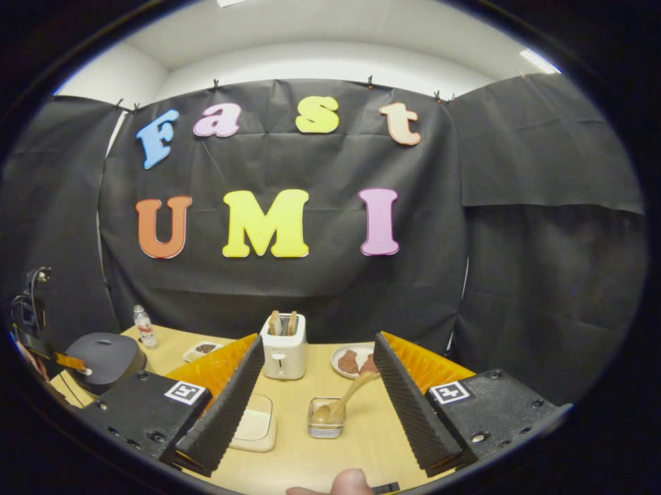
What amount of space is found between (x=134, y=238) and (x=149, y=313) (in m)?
0.426

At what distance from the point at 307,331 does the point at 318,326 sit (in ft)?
0.179

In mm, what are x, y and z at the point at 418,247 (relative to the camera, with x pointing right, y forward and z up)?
(400, 962, -1)

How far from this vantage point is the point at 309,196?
0.919 m

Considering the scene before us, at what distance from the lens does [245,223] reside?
878mm

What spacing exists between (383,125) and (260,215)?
790 mm

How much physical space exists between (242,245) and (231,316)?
0.359 meters

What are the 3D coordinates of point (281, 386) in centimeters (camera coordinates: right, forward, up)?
(-13.6, 51.8, -45.8)

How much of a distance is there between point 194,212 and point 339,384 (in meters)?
0.931

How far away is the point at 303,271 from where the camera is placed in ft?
2.972

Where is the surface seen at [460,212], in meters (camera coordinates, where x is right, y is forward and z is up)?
(0.654, 0.972, 0.198)

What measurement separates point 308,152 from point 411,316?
0.974m

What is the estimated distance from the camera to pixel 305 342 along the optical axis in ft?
2.133

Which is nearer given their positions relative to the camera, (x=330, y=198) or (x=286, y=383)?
(x=286, y=383)

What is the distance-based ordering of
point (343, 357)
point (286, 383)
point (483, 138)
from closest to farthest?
point (286, 383)
point (343, 357)
point (483, 138)

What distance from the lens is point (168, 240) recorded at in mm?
803

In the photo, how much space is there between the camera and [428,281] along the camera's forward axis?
0.966m

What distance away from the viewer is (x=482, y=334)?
0.767m

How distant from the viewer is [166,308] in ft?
2.641

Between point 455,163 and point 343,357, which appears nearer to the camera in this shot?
point 343,357

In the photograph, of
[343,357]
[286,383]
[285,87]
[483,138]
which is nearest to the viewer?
[286,383]

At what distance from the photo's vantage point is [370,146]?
3.085ft
